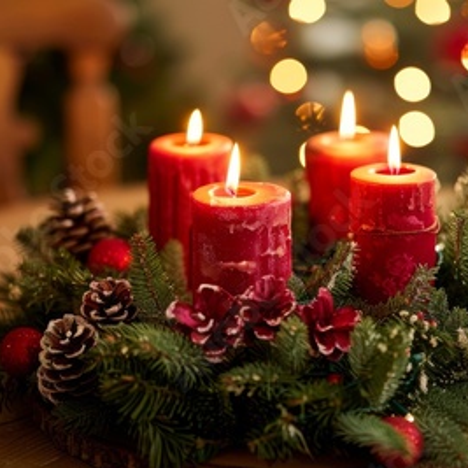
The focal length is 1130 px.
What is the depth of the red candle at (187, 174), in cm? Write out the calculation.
Opposite edges: (218, 134), (159, 248)
True size: about 12.7 cm
Size in pixels = sqrt((218 - 159)^2 + (248 - 134)^2) = 128 px
Depth = focal length * true size / size in pixels = 1130 * 12.7 / 128 = 112.1 cm
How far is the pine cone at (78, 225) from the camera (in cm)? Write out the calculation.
Opposite edges: (54, 195), (97, 242)
True size: about 6.8 cm
Size in pixels = sqrt((97 - 54)^2 + (242 - 195)^2) = 64 px
Depth = focal length * true size / size in pixels = 1130 * 6.8 / 64 = 120.1 cm
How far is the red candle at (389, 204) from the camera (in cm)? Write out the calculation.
Opposite edges: (392, 128), (395, 295)
True size: about 14.7 cm
Size in pixels = sqrt((395 - 392)^2 + (295 - 128)^2) = 167 px
Depth = focal length * true size / size in pixels = 1130 * 14.7 / 167 = 99.5 cm
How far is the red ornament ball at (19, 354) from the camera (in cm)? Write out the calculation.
Opposite edges: (19, 326), (19, 375)
True size: about 4.4 cm
Size in pixels = 375 - 326 = 49 px
Depth = focal length * true size / size in pixels = 1130 * 4.4 / 49 = 101.5 cm
